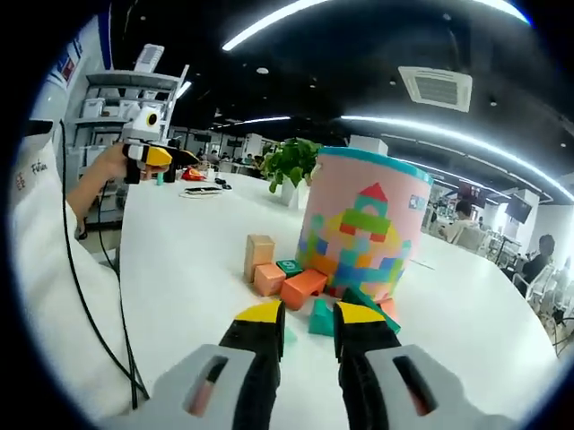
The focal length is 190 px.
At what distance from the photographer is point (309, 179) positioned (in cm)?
68.5

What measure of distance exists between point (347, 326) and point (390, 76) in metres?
3.173

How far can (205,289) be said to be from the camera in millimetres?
203

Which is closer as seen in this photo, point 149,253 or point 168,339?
point 168,339

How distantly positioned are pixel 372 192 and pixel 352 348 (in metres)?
0.182

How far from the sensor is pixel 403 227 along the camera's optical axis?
22.1 centimetres

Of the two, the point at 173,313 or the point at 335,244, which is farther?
the point at 335,244

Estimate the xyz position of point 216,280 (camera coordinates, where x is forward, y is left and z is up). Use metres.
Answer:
(0.226, 0.116, -0.084)

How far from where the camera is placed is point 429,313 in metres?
0.227

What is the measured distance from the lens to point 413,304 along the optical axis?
10.02 inches

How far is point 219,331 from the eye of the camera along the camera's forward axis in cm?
14.9

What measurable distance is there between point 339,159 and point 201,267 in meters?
0.248

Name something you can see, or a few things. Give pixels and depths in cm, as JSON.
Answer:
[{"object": "tan cube", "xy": [258, 253], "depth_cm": 23.4}, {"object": "teal block", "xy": [322, 318], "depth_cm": 17.0}, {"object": "small green block", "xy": [289, 267], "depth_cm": 25.0}]

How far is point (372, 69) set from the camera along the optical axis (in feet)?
6.444

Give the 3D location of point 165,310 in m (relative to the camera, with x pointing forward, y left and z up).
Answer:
(0.144, 0.147, -0.098)

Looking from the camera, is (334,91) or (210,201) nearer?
(210,201)

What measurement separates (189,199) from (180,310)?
0.524 metres

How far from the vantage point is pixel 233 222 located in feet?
1.518
